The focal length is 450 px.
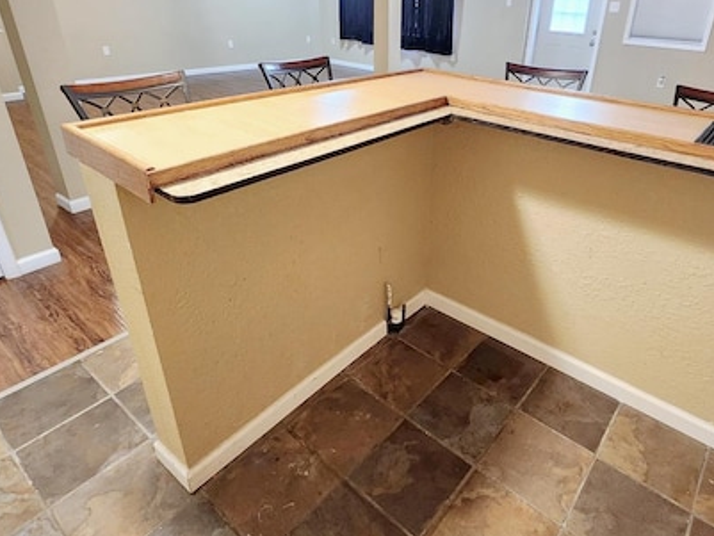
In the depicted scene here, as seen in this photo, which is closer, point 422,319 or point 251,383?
point 251,383

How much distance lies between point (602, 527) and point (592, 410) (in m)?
0.42

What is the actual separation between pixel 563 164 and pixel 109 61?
688cm

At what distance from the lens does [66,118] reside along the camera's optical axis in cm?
290

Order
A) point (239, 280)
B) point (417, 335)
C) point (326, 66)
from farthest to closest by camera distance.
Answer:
point (326, 66), point (417, 335), point (239, 280)

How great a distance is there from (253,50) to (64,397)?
7.20m

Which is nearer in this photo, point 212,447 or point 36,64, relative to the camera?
point 212,447

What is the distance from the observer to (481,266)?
73.2 inches

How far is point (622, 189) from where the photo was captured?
130 centimetres

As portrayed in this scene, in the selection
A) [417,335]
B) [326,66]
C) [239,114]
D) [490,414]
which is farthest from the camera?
[326,66]

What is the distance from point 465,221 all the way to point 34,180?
332 cm

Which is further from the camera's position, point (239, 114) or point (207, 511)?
point (207, 511)

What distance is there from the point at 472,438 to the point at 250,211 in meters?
1.07

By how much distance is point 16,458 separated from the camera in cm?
165

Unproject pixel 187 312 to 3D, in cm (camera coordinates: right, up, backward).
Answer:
(-43, -10, -127)

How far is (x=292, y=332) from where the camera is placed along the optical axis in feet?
5.26

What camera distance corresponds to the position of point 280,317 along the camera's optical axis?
1529 millimetres

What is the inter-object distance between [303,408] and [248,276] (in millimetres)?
616

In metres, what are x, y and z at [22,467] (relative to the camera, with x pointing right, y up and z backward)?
(-1.00, -0.58, -1.63)

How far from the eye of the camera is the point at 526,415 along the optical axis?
64.9 inches

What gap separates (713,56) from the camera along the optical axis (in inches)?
163

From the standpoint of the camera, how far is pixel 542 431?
5.22 feet

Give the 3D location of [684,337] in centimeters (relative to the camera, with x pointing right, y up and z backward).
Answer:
(109, -23, -138)
